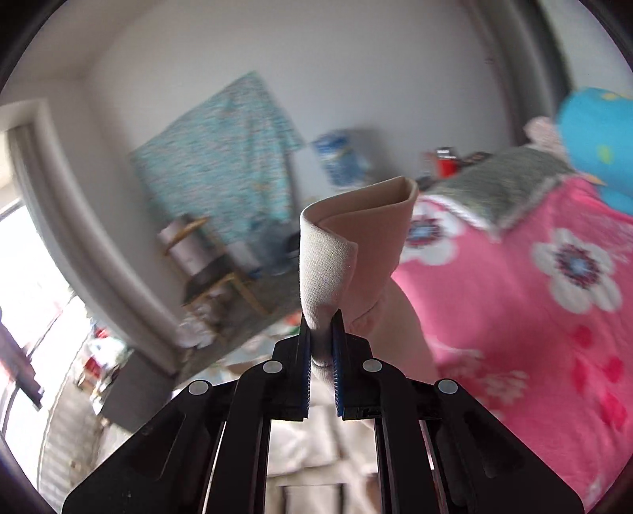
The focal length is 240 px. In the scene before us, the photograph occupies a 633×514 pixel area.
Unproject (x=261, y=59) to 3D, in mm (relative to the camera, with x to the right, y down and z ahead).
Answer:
(-444, -1435, 1265)

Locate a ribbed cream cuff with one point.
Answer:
(328, 269)

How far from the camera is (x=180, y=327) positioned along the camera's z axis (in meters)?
1.468

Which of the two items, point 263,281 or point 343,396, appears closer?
point 343,396

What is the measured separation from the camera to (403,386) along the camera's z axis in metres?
0.065

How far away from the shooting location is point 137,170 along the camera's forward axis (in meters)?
1.440

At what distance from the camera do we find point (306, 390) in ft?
0.233

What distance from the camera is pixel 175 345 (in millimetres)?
1607

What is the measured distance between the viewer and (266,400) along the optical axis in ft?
0.211

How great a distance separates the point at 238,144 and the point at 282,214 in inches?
24.67

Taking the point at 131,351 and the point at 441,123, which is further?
the point at 441,123

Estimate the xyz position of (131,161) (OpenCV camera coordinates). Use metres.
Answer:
(-1.555, -0.791, 1.390)

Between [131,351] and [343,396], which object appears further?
[131,351]

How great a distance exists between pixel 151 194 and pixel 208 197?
1.722 feet

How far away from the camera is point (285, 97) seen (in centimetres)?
143.8

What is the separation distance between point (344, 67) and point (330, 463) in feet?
6.683

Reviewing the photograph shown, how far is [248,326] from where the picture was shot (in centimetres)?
148.2

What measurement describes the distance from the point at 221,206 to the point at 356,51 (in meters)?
1.601
